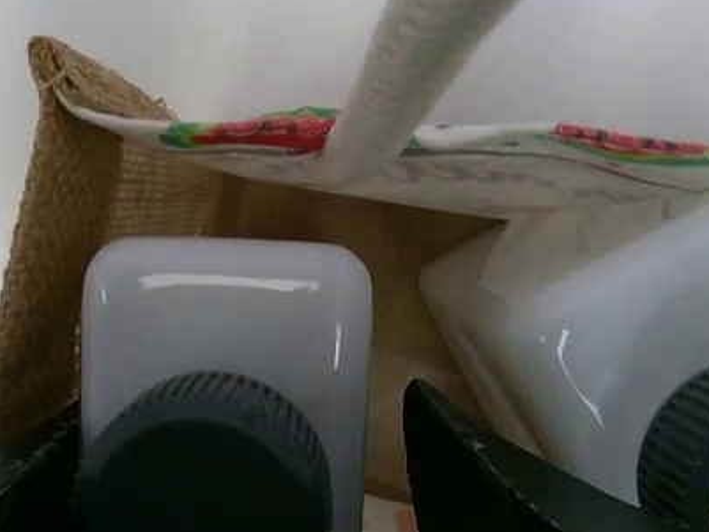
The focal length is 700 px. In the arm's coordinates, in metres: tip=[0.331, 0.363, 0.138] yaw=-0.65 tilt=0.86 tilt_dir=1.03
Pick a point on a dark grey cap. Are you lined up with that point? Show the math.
Dark grey cap: at (218, 520)
Spot straight below the gripper: (262, 389)
Error right in the picture ≈ 0.002 m
Error up in the picture ≈ -0.008 m
Picture right, in the arm's axes = (cos(yaw), sin(yaw)) = (cos(-0.65), sin(-0.65)) = (0.796, -0.605)
Picture up, in the arm's axes = (-sin(yaw), cos(yaw)) = (0.605, 0.796)
Move = error right × picture right + error up × picture up = 0.002 × (0.796, -0.605) + (-0.008) × (0.605, 0.796) = (-0.003, -0.008) m
New position = tip + move = (0.331, 0.363) + (-0.003, -0.008) = (0.328, 0.355) m
Distance to move = √((-0.003)² + (-0.008)²) = 0.009 m
Lined up (within 0.02 m)? 0.009 < 0.02, so yes
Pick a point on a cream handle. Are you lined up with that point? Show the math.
Cream handle: at (457, 7)
Spot straight below the gripper: (262, 389)
Error right in the picture ≈ 0.028 m
Error up in the picture ≈ 0.045 m
Picture right, in the arm's axes = (cos(yaw), sin(yaw)) = (cos(-0.65), sin(-0.65)) = (0.796, -0.605)
Picture up, in the arm's axes = (-sin(yaw), cos(yaw)) = (0.605, 0.796)
Move = error right × picture right + error up × picture up = 0.028 × (0.796, -0.605) + 0.045 × (0.605, 0.796) = (0.050, 0.019) m
New position = tip + move = (0.331, 0.363) + (0.050, 0.019) = (0.381, 0.382) m
Distance to move = √(0.050² + 0.019²) = 0.053 m
Lined up (within 0.02 m)? 0.053 ≥ 0.02, so no
